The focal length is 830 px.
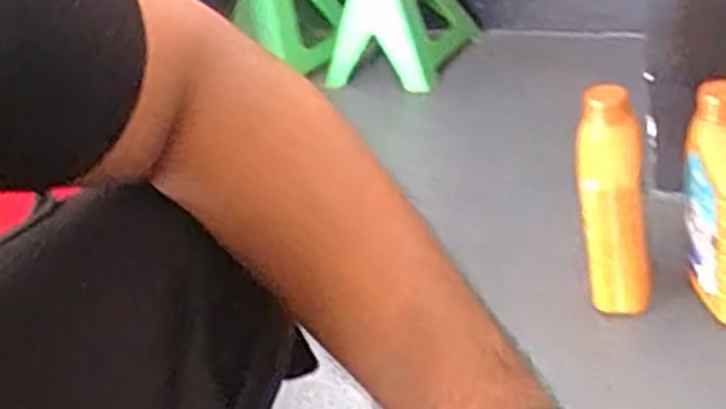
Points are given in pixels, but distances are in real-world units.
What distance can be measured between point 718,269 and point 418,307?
57.9 centimetres

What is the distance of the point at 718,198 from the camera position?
783 mm

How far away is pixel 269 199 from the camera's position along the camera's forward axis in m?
0.355

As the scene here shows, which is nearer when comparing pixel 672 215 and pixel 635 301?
pixel 635 301

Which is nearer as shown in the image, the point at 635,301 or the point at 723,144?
the point at 723,144

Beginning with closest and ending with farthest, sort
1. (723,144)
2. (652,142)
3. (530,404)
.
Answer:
(530,404) → (723,144) → (652,142)

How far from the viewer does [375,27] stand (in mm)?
1558

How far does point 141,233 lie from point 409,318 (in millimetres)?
127

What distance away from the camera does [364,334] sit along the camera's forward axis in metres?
0.348

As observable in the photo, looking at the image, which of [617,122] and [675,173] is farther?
[675,173]

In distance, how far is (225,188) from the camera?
36.2 cm

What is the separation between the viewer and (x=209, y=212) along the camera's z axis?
0.373 m

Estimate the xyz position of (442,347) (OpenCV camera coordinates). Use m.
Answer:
(0.032, 0.058, 0.339)

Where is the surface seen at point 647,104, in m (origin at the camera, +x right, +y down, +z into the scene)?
(0.375, -0.132, 1.097)

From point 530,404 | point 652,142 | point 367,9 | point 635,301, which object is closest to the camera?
point 530,404

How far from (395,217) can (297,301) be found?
5.7 cm

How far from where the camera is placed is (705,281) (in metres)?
0.852

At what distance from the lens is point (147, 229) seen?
0.375m

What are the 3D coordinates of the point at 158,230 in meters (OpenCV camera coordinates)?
(-0.092, 0.012, 0.374)

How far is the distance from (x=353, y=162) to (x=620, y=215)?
538 mm

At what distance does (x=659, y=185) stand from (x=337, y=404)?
1.614ft

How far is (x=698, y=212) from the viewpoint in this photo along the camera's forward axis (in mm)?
818
